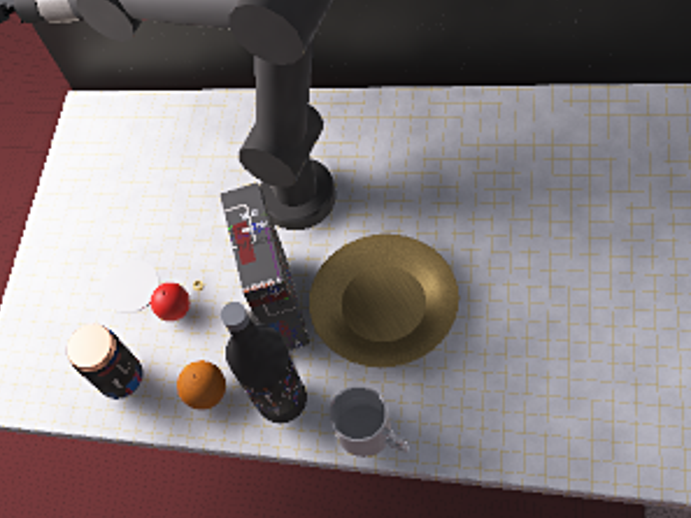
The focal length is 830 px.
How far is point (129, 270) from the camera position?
1336mm

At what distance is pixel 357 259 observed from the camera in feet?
4.227

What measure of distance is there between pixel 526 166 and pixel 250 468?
36.48 inches

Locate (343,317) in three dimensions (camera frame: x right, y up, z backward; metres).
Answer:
(-0.005, -0.087, -1.253)

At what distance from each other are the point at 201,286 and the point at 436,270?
1.189ft

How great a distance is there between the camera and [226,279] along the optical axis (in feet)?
4.300

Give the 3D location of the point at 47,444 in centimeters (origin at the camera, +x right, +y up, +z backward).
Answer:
(-71.2, -44.6, -191.6)

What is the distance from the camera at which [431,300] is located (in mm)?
1246

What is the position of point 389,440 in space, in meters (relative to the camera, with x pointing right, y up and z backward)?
(0.059, -0.246, -1.138)

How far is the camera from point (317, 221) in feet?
4.361

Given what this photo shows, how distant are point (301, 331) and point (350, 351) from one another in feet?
0.259

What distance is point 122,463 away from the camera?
6.152ft

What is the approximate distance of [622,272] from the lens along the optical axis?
1.241 meters

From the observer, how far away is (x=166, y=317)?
1.250 meters

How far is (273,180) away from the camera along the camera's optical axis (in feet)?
4.029
